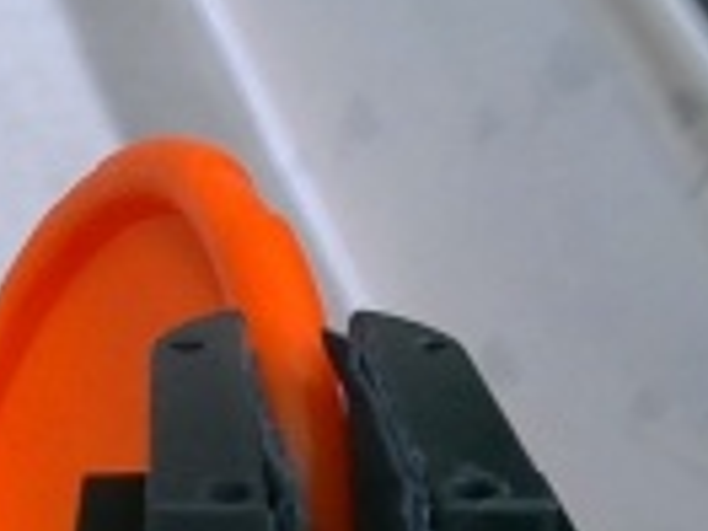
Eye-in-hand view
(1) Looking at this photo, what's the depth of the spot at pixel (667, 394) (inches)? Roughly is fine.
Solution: 14 in
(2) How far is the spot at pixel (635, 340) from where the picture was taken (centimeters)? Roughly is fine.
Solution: 36 cm
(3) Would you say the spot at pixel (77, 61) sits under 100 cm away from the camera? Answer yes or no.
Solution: yes
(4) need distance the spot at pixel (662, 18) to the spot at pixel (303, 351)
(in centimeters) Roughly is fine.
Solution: 23 cm
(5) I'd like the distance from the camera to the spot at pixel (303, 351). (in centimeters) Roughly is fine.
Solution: 12 cm
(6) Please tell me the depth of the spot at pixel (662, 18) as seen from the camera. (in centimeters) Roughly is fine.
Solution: 32 cm
